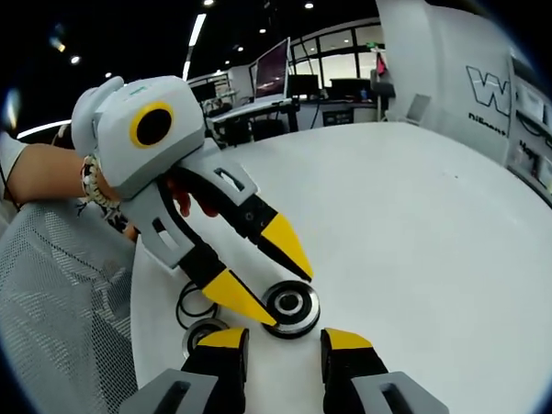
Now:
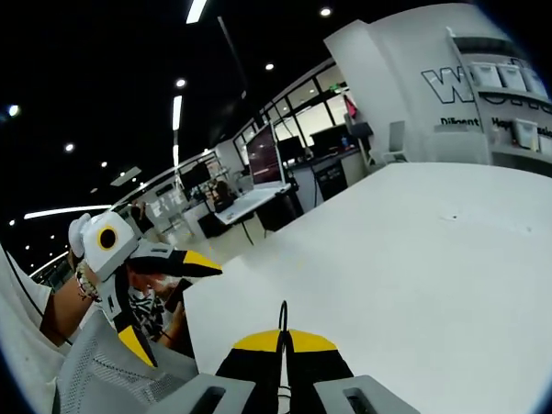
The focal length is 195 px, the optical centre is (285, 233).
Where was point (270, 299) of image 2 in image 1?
hidden
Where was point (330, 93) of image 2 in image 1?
[364, 48]
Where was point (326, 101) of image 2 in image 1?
[358, 54]
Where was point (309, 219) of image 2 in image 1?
[302, 136]
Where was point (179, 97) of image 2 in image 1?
[203, 15]
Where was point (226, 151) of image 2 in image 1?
[239, 75]
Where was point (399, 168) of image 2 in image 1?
[411, 128]
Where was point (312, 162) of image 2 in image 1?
[324, 102]
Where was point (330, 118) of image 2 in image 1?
[356, 71]
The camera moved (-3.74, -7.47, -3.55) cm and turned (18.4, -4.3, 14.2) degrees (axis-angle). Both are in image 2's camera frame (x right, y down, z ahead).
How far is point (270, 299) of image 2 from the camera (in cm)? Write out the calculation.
In image 1: hidden, so can't triangulate
Depth ≈ 35.2 cm
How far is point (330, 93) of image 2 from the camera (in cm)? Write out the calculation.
In image 1: (364, 48)
Lens distortion: too large to triangulate
Depth ≈ 276.5 cm
